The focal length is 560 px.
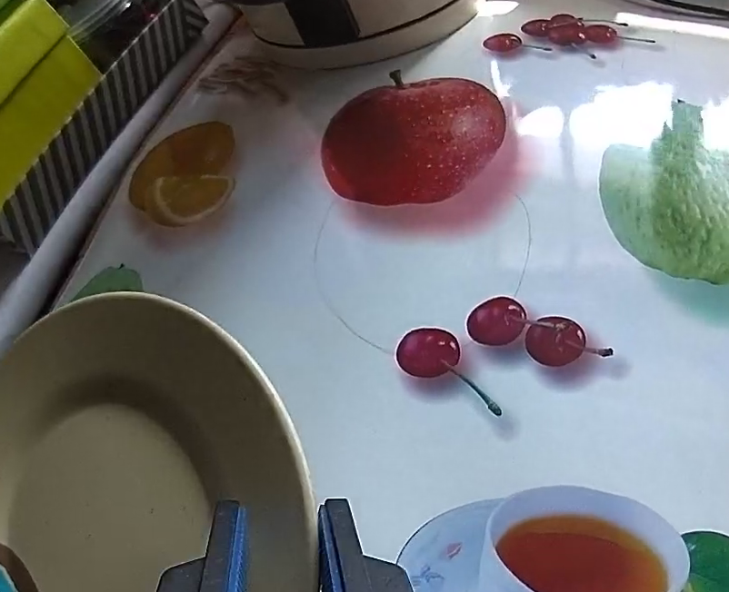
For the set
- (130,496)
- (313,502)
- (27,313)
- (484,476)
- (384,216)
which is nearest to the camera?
(313,502)

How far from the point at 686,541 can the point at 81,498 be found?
176mm

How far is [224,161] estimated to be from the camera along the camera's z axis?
0.881 feet

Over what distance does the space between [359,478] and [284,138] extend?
169 millimetres

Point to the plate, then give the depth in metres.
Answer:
[110, 455], 0.142 metres

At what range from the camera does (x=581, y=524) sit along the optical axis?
0.141 meters

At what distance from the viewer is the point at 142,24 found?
1.163ft

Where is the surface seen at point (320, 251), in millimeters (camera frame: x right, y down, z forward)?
(-17, -17, 219)

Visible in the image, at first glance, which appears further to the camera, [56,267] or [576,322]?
[56,267]

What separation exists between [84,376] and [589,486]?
0.154 m

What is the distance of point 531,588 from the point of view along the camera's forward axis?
0.444 ft

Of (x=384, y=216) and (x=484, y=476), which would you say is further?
(x=384, y=216)

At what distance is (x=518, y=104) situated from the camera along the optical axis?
0.230 metres

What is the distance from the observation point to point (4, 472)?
15.0cm

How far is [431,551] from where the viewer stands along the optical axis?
149 millimetres

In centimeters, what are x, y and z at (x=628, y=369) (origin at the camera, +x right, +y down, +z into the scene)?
(8.3, 2.0, 16.0)

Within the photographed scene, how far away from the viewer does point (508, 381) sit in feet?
0.556

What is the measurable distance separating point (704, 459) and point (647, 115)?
0.142 meters
